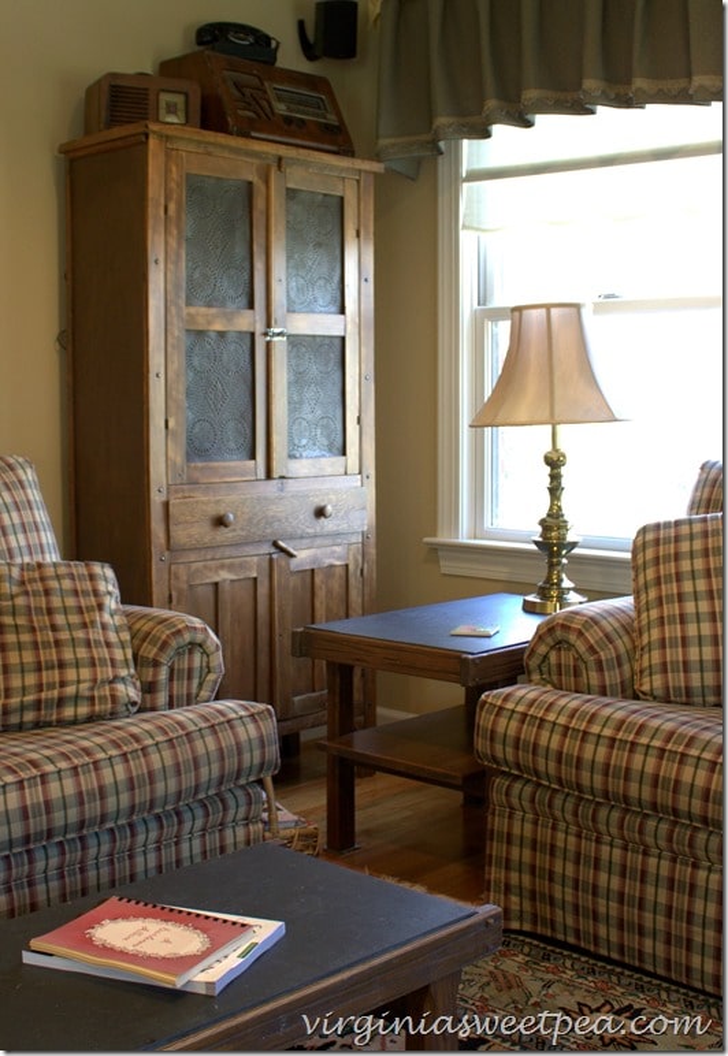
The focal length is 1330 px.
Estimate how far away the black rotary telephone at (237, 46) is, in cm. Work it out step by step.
Edges: (195, 30), (279, 50)
True size across the view ≈ 25.9 cm
Size in pixels = √((279 - 195)² + (50 - 30)²) = 86 px
Depth = focal length · true size / size in pixels = 1330 · 25.9 / 86 = 400.5 cm
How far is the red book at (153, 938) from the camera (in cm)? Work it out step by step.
Edges: (29, 950), (250, 925)
True size across the view ≈ 29.1 cm
Size in pixels = √((250 - 29)² + (950 - 925)²) = 222 px
Depth = focal length · true size / size in pixels = 1330 · 29.1 / 222 = 174.3 cm
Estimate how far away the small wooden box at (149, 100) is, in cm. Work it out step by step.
Edges: (84, 105), (200, 96)
True size across the view ≈ 32.5 cm
Size in pixels = √((200 - 84)² + (105 - 96)²) = 116 px
Depth = focal length · true size / size in pixels = 1330 · 32.5 / 116 = 372.6 cm
